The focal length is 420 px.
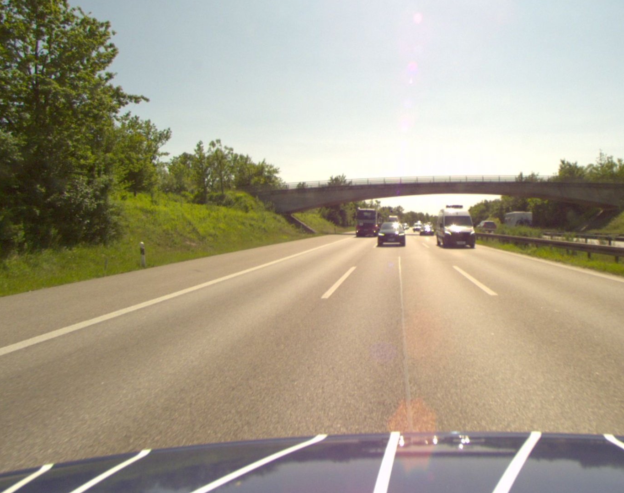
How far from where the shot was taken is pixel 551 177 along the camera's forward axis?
184 ft

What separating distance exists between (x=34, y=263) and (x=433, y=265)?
14658 mm

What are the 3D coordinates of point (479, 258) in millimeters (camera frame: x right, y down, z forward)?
(7665, 554, 17758)

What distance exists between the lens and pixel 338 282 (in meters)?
11.9

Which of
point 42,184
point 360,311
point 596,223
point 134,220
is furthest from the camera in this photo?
point 596,223

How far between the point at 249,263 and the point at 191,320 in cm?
1102

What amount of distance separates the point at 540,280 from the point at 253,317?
7.50 meters

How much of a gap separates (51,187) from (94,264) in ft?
11.7

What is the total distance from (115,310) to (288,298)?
3451 millimetres

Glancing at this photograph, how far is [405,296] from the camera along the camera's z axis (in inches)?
365

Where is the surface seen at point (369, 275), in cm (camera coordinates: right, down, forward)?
(196, 92, 1328)

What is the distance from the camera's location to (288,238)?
4164 cm

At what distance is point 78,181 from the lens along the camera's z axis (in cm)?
2193

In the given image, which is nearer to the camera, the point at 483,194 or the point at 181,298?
the point at 181,298

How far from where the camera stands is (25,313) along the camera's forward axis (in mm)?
10019

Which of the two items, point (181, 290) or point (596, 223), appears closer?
point (181, 290)

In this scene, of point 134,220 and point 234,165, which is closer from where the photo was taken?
point 134,220

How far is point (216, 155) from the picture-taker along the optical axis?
61.9 m

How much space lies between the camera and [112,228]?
24212 mm

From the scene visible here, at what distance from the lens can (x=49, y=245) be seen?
19.6m

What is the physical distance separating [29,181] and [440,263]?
16.7m

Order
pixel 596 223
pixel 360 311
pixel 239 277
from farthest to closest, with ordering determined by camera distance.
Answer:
pixel 596 223 → pixel 239 277 → pixel 360 311

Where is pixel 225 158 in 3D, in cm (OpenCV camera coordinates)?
(-1162, -1284, 6325)
